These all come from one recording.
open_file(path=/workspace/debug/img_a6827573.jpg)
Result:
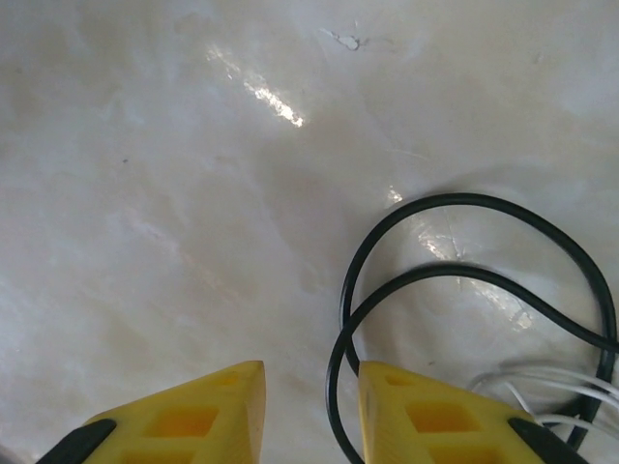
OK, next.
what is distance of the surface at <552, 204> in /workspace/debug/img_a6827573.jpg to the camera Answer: ~0.101 metres
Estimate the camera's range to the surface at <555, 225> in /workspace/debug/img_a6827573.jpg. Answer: ~0.103 metres
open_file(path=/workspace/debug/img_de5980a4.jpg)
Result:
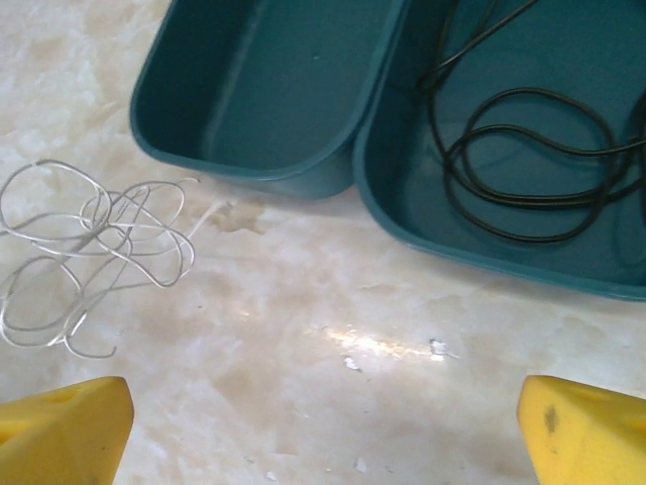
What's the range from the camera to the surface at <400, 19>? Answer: ~0.202 metres
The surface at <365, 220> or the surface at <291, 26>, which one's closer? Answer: the surface at <365, 220>
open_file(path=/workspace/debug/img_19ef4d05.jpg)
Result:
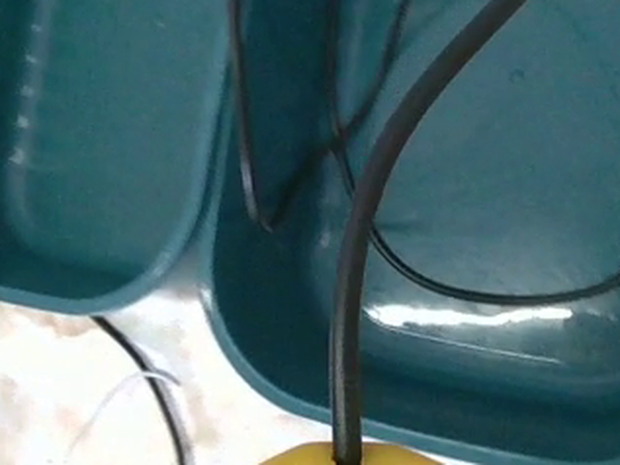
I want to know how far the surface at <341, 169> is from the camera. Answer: ~0.298 metres
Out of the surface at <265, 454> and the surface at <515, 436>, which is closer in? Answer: the surface at <515, 436>
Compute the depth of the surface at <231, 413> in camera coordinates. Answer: ~0.315 metres
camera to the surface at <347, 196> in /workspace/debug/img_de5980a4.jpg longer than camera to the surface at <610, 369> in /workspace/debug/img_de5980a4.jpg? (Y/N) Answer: Y
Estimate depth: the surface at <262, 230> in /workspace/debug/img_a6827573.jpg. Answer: ~0.108 metres
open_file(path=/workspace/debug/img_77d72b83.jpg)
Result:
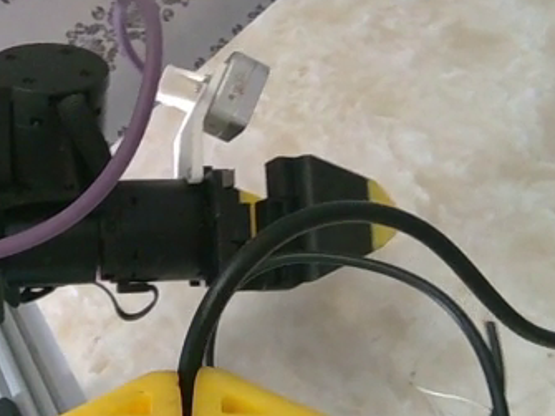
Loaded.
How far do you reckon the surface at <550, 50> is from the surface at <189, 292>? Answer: ~0.341 metres
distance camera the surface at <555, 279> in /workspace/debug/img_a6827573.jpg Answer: ~0.106 metres
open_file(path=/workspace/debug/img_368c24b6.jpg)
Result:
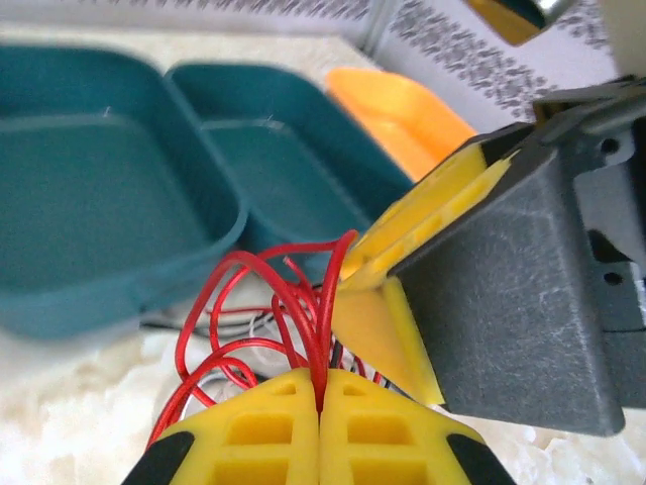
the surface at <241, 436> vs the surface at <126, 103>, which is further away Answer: the surface at <126, 103>
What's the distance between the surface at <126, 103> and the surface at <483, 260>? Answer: ~0.376 metres
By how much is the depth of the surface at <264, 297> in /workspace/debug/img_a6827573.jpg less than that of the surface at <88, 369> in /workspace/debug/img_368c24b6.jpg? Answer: 0.114 metres
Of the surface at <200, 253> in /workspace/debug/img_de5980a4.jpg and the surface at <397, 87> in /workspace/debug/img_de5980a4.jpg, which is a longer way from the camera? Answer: the surface at <200, 253> in /workspace/debug/img_de5980a4.jpg
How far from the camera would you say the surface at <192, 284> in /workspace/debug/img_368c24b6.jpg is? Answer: ~0.246 metres
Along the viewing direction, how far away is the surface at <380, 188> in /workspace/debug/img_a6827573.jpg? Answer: ~0.104 metres
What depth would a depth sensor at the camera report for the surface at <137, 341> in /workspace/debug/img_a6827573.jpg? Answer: ~0.118 metres
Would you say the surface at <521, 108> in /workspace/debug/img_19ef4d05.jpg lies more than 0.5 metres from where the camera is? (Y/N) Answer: N
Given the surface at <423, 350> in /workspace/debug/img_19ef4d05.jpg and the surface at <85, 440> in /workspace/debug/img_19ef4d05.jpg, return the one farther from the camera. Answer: the surface at <85, 440> in /workspace/debug/img_19ef4d05.jpg
